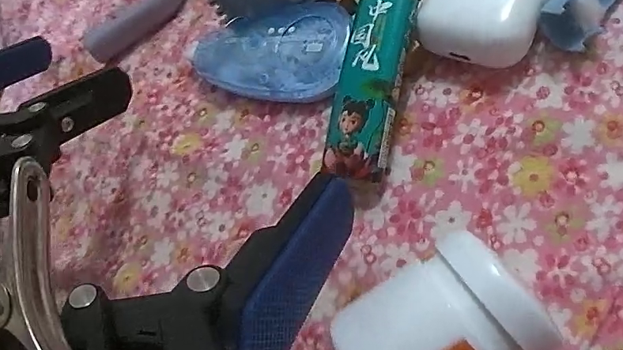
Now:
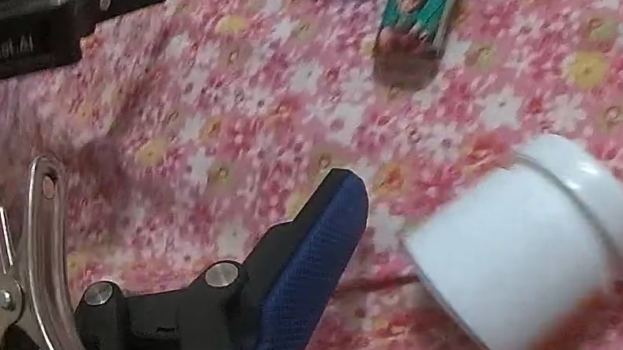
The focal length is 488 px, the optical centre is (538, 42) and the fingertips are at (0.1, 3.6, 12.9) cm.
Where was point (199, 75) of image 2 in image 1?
[162, 198]
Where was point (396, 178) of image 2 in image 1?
[356, 299]
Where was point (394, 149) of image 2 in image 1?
[351, 271]
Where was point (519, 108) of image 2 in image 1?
[468, 223]
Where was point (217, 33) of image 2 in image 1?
[174, 154]
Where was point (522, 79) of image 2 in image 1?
[469, 192]
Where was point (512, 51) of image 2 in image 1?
[457, 163]
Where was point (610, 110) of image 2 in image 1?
[559, 216]
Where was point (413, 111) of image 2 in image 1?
[366, 232]
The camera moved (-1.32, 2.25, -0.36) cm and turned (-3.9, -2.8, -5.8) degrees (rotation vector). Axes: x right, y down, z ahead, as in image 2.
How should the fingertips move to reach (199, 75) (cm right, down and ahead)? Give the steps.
In image 1: (162, 198)
Lens distortion: too large to triangulate
Depth by eye: about 14.9 cm
Right of the camera: about -12.6 cm
Down from the camera: about 1.2 cm
Offset = (right, down, depth) - fingertips = (-12.6, 1.2, 14.9) - (0.1, 3.6, 12.9) = (-12.7, -2.4, 2.0) cm
Between the fingers? no
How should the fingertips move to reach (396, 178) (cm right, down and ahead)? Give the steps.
In image 1: (356, 299)
Lens distortion: too large to triangulate
Depth by eye: about 13.2 cm
Right of the camera: about -4.1 cm
Down from the camera: about 3.9 cm
Offset = (right, down, depth) - fingertips = (-4.1, 3.9, 13.2) - (0.1, 3.6, 12.9) = (-4.2, 0.3, 0.3) cm
Between the fingers? maybe
